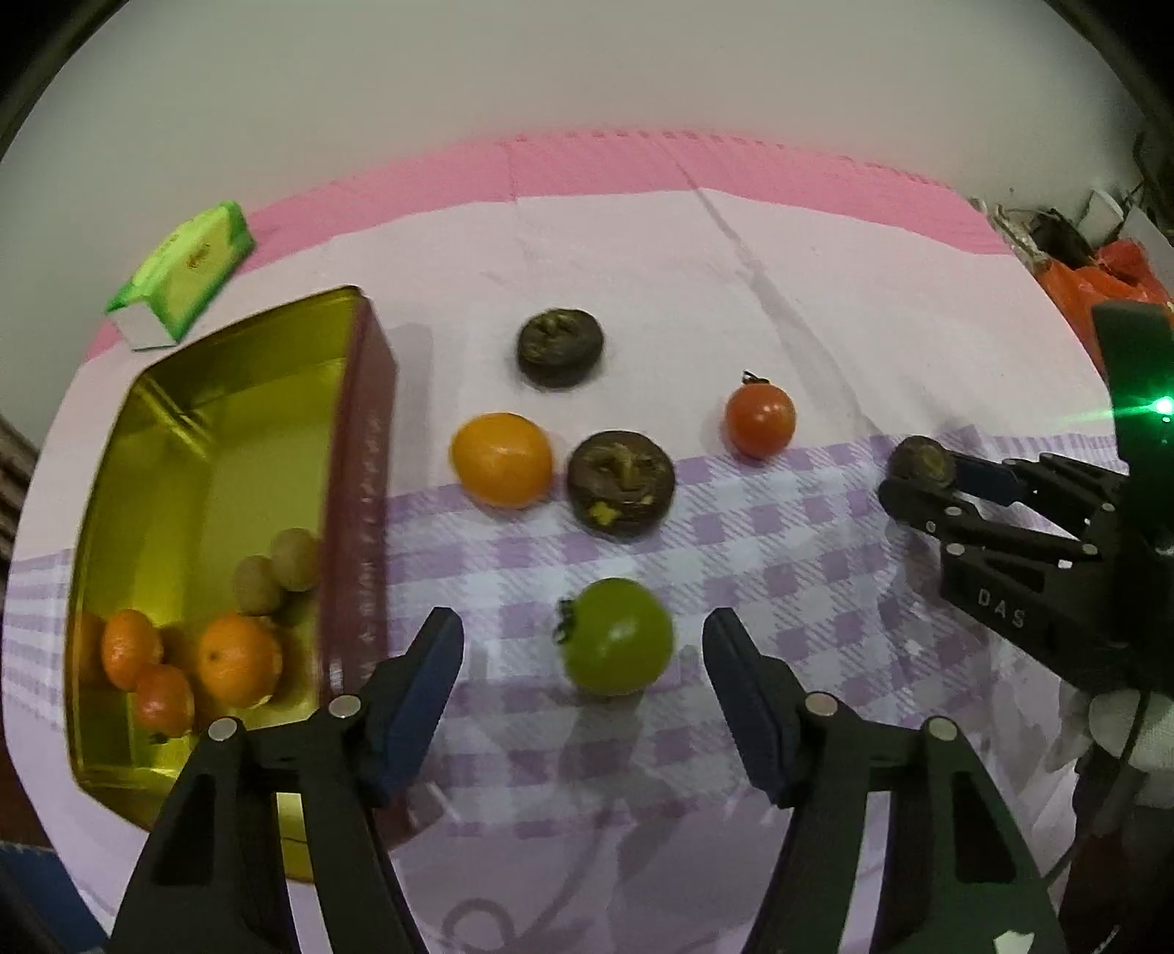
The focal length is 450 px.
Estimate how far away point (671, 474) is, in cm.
16.7
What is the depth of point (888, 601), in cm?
15.9
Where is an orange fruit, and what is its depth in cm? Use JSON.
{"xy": [501, 459], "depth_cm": 15.7}
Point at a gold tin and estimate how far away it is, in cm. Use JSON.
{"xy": [213, 456], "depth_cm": 19.2}
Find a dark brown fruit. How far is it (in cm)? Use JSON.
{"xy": [621, 483], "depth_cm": 15.8}
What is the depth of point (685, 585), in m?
0.166
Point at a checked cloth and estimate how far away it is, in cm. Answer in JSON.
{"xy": [808, 529], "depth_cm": 17.5}
